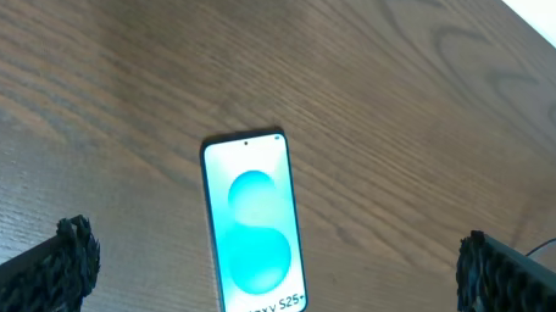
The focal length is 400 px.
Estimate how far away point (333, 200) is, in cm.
37.1
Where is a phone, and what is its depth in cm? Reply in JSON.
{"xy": [245, 162], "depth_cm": 32.3}
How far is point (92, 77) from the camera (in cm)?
28.1
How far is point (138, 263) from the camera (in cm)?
28.9
